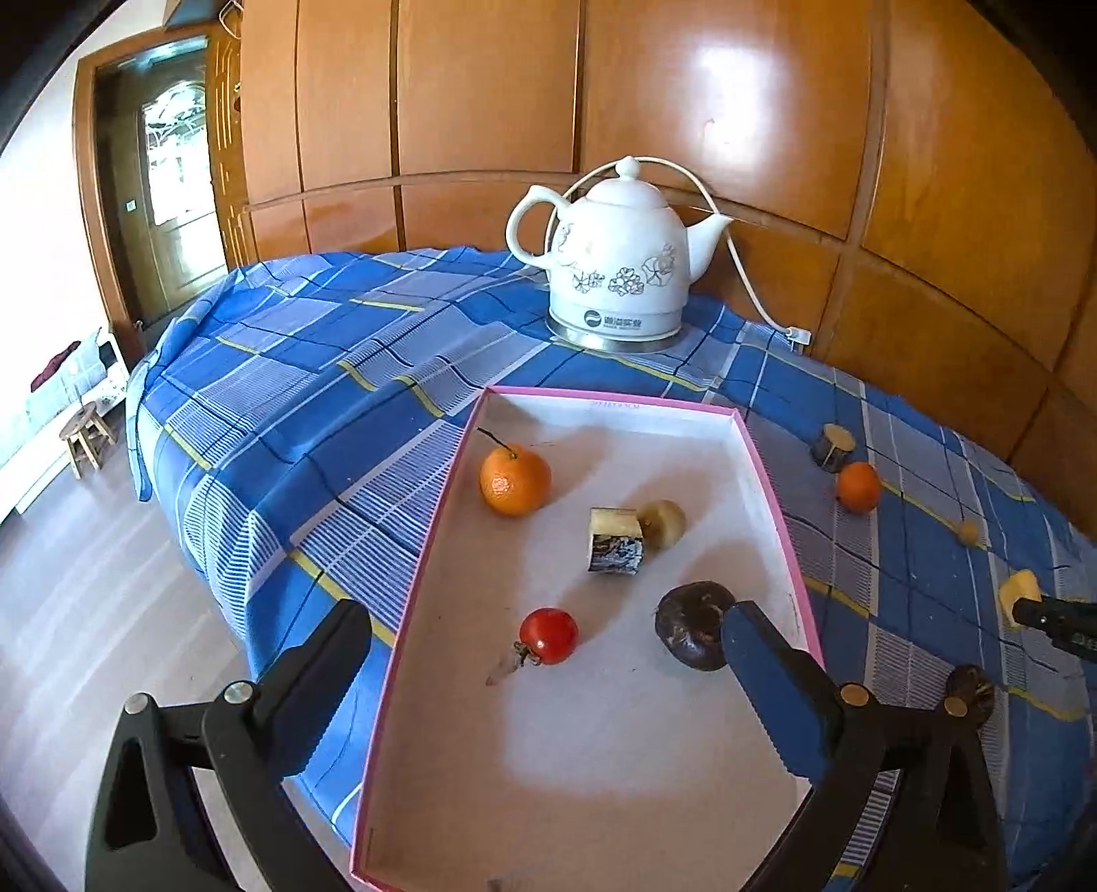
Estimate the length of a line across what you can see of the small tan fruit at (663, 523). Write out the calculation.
Real span ≈ 2.6 cm
Opposite edges: (657, 501), (670, 546)
Apparent span = √((670 − 657)² + (546 − 501)²) = 47 px
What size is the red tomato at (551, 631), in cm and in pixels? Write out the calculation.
Real span ≈ 2.3 cm
Opposite edges: (530, 653), (569, 614)
Apparent span = √((569 − 530)² + (653 − 614)²) = 55 px
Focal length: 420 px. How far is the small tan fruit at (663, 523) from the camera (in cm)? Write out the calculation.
Depth = focal length × real span / apparent span = 420 × 2.6 / 47 = 23.2 cm
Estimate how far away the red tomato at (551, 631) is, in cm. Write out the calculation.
Depth = focal length × real span / apparent span = 420 × 2.3 / 55 = 17.6 cm
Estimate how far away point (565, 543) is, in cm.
23.3
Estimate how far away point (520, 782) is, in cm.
14.1
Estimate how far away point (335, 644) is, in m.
0.08
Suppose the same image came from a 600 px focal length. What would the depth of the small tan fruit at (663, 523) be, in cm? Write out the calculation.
Depth = focal length × real span / apparent span = 600 × 2.6 / 47 = 33.2 cm
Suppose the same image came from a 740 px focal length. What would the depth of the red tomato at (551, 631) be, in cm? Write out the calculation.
Depth = focal length × real span / apparent span = 740 × 2.3 / 55 = 30.9 cm
